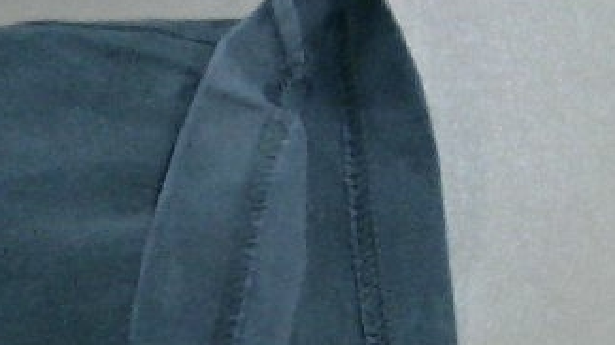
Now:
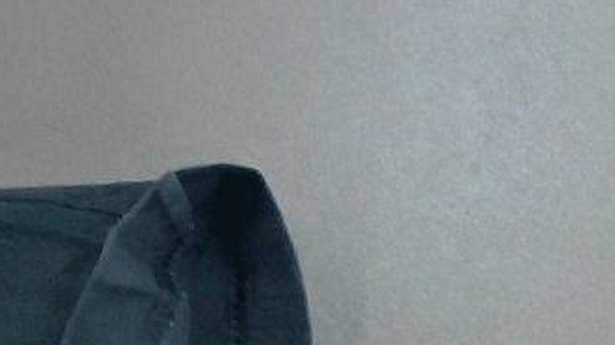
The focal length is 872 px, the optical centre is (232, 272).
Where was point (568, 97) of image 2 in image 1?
out of view
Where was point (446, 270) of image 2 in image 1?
[562, 103]
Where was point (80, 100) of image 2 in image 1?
out of view
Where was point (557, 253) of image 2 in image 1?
out of view
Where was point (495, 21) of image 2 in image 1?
out of view
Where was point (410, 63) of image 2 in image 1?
out of view
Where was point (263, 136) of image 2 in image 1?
out of view
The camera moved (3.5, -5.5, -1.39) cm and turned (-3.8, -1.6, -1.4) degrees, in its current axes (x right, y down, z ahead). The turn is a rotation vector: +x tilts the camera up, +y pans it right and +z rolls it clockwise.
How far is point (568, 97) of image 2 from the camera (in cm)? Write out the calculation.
Match in image 1: out of view, so can't triangulate
Depth ≈ 24.6 cm
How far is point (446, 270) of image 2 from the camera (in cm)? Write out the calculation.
Match in image 1: (562, 103)
Lens distortion: small
Corrected for the turn = (562, 103) rotated by (3.8, 1.6, 1.4) degrees = (600, 49)
Disparity in y = 49 − 270 = -221 px
Pixels from centre = 49 − 272 = -223 px
Depth = (focal length × move down − pixels from centre × move ahead) / disparity = (872 × (-5.5) − (-223) × (-1.39)) / (-221) = (-4796 − 309.97) / (-221) = -5105.97 / (-221) = 23.1 cm
